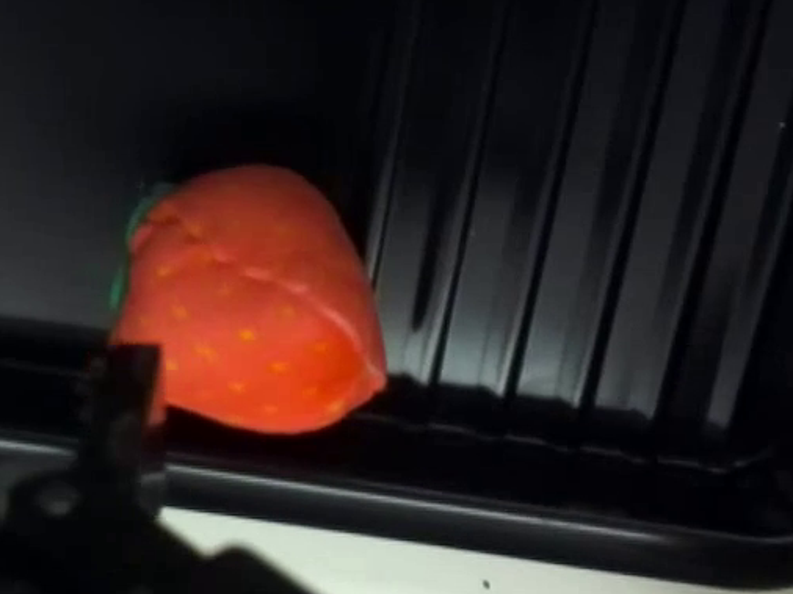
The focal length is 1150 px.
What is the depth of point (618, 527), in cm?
24.7
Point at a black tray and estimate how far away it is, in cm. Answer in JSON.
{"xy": [641, 30], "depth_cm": 24.2}
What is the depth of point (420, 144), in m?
0.248
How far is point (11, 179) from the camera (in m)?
0.252
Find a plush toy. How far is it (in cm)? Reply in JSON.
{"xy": [245, 292], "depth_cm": 20.6}
